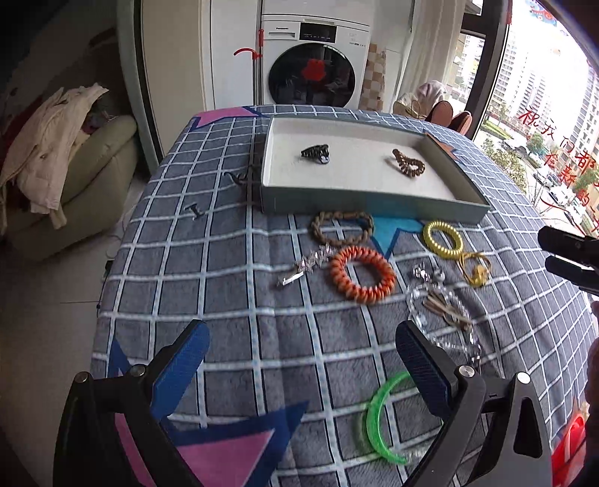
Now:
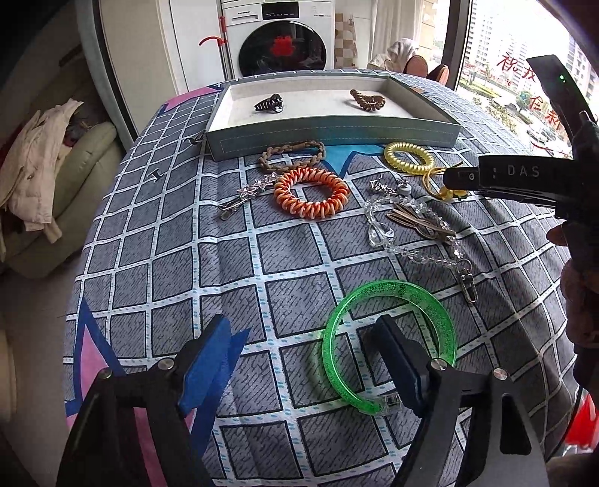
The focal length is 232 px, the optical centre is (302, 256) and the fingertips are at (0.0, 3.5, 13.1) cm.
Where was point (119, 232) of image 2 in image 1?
[155, 272]
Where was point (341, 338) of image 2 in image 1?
[380, 408]
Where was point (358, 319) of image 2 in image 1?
[394, 394]
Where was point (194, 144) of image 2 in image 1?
[238, 185]
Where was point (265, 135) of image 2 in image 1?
[319, 199]
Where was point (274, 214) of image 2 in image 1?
[330, 293]
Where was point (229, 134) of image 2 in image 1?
[285, 192]
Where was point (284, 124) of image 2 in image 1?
[340, 193]
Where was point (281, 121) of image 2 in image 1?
[338, 191]
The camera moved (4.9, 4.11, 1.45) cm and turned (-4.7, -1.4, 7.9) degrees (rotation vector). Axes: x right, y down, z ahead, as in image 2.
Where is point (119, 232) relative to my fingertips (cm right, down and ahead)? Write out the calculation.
In image 1: (155, 272)
Lens distortion: too large to triangulate
Estimated depth ≈ 17.1 cm
Right of the camera ≈ -17.5 cm
Down from the camera ≈ -2.3 cm
Offset = (right, down, depth) - fingertips = (-17.5, -2.3, 17.1) - (0.0, 3.5, 13.1) = (-17.5, -5.8, 4.0) cm
Would closing now pinch that exact spot? no
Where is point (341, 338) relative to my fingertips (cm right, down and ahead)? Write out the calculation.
In image 1: (380, 408)
Lens distortion: too large to triangulate
Estimated depth ≈ 11.8 cm
Right of the camera ≈ 2.1 cm
Down from the camera ≈ 4.4 cm
Offset = (right, down, depth) - fingertips = (2.1, 4.4, 11.8) - (0.0, 3.5, 13.1) = (2.1, 0.9, -1.3) cm
Would closing now pinch that exact spot? maybe
